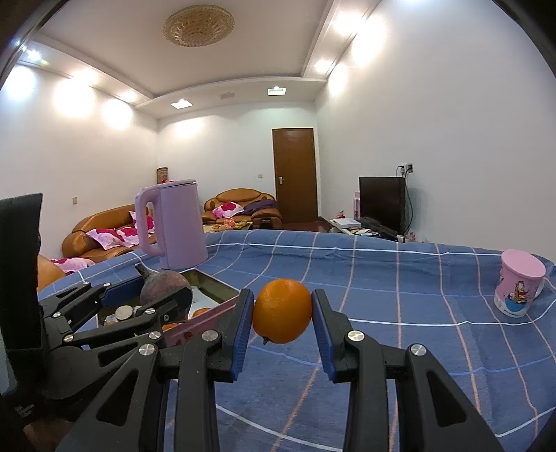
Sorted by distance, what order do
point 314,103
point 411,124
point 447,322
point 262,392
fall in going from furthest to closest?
point 314,103 → point 411,124 → point 447,322 → point 262,392

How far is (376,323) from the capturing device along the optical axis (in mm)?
253

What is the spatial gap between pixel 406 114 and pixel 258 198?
314.6 cm

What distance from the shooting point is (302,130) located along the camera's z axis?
4.172m

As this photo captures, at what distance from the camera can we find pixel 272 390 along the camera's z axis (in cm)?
16.9

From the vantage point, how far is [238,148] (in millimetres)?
4156

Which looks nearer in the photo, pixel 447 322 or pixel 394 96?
pixel 447 322

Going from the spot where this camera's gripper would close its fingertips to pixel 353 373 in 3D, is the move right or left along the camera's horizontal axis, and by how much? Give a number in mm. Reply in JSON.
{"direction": "right", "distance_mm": 25}

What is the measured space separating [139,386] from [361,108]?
8.885ft

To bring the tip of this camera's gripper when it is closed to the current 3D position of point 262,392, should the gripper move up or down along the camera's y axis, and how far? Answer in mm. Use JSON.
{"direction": "down", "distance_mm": 111}

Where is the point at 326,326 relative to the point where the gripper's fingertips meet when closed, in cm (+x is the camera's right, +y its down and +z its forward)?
(1.9, 0.1, -4.4)

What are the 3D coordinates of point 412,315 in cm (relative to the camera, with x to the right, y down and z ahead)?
(19.1, 11.0, 25.3)

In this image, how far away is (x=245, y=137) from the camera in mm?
4114

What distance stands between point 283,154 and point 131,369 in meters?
4.606

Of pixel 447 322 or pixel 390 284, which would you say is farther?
pixel 390 284

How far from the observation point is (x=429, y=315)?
0.792 feet

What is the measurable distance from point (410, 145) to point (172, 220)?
5.560 ft

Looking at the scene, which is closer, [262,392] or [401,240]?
[262,392]

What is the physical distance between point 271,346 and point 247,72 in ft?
12.929

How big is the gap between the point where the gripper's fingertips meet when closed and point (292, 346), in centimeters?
13.5

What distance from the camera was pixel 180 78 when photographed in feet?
8.366

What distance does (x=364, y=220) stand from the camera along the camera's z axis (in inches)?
82.53

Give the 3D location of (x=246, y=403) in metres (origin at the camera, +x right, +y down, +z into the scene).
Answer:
(-0.031, 0.151, 0.153)

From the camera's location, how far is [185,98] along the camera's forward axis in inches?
126.07

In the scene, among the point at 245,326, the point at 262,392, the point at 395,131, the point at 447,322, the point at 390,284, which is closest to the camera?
the point at 245,326

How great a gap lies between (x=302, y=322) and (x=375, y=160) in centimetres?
228.0

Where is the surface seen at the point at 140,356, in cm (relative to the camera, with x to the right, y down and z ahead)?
(-5.2, 4.3, 5.8)
